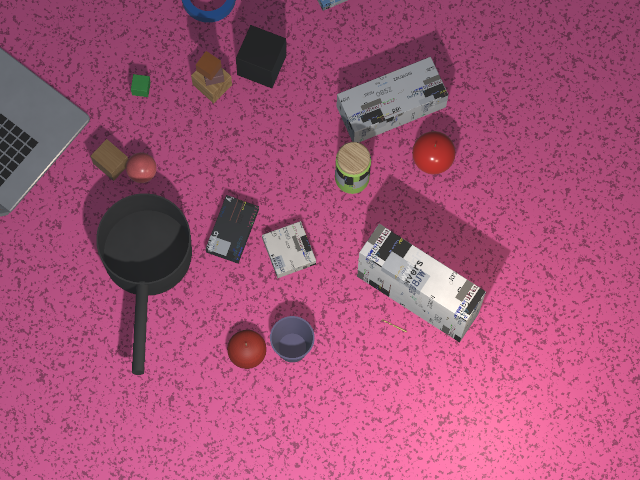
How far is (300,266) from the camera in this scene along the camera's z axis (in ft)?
12.656

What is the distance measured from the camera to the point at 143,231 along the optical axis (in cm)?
389.7

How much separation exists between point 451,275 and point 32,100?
2.854 ft

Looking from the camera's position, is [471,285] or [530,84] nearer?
[471,285]

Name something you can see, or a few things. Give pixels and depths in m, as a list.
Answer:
- block [140, 85]: 3.941 m
- ball [141, 167]: 3.876 m

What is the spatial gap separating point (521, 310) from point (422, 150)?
344 mm

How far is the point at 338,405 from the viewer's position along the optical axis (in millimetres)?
3816

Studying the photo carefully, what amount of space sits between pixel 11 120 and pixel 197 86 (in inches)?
13.87

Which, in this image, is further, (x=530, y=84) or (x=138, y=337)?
(x=530, y=84)

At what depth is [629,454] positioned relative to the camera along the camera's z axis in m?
3.796

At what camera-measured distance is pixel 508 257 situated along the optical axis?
3.893 meters

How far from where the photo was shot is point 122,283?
12.509 feet

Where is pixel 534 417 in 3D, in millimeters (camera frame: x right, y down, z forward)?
(387, 320, 3813)

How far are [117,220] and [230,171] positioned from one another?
0.229 meters

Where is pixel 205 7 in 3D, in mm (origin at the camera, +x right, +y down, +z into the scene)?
(-218, -442, 4020)

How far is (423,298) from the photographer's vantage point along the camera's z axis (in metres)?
3.727

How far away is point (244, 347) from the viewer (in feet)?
12.390
